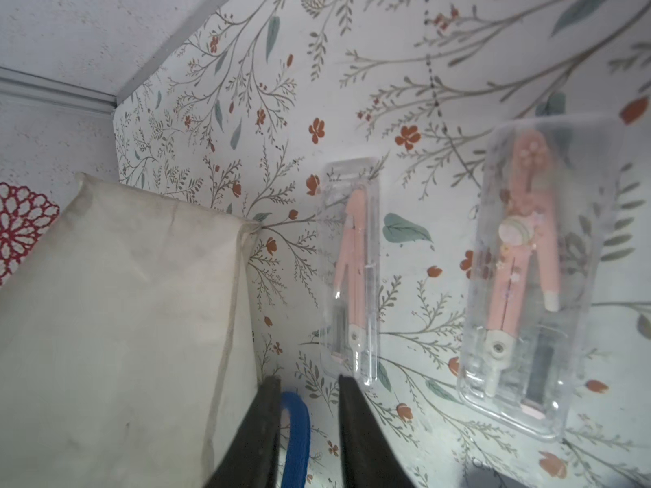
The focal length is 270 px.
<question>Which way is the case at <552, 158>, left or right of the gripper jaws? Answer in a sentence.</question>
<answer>The lateral correction needed for the case at <552, 158> is to the right.</answer>
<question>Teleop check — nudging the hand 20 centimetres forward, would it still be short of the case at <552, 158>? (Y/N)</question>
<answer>N</answer>
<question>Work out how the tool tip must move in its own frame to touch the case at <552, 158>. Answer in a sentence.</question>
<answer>The TCP reaches the case at <552, 158> after a tool-frame translation of 11.4 centimetres to the right, 6.3 centimetres up and 7.0 centimetres forward.</answer>
